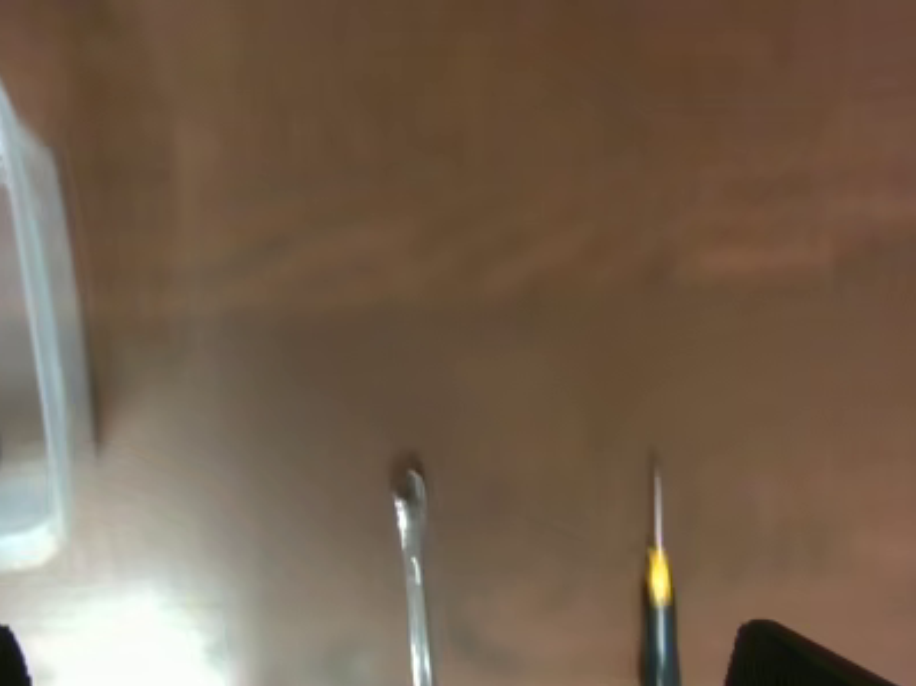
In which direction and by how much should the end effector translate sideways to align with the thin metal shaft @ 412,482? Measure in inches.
1.0 to the right

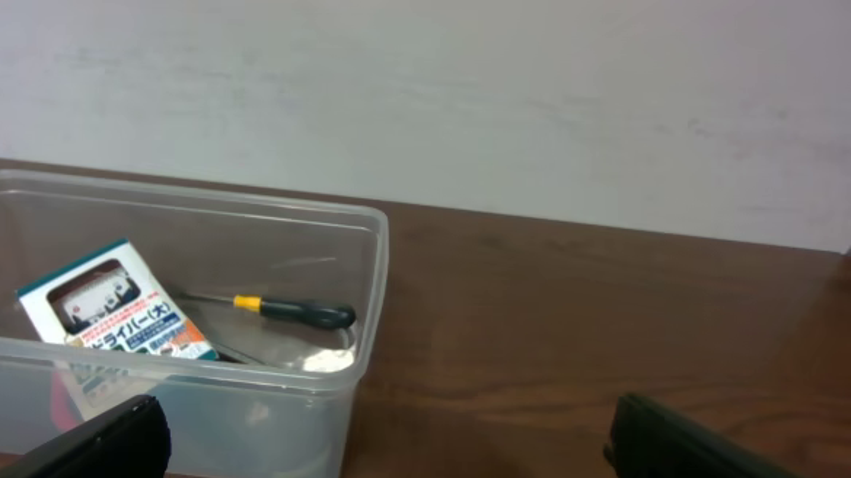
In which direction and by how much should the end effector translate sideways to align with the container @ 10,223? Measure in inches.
11.3 to the left

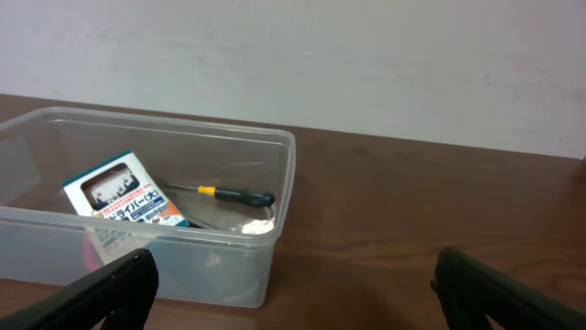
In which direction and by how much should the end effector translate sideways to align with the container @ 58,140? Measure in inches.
11.3 to the left

